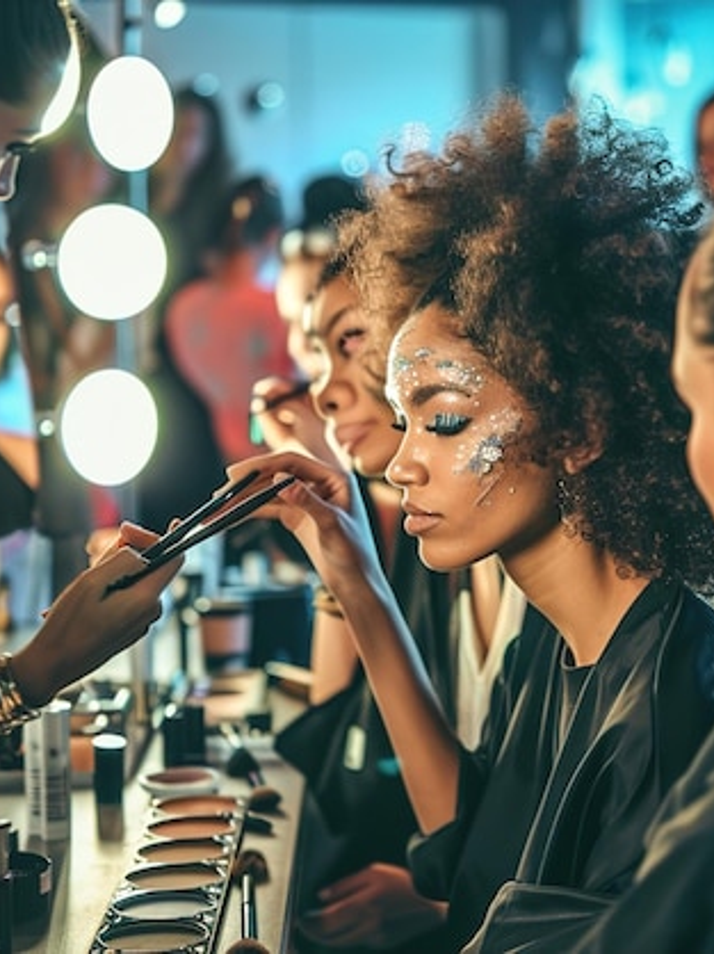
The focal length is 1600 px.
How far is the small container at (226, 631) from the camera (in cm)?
274.2
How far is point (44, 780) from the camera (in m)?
1.698
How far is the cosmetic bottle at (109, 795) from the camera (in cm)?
175.8
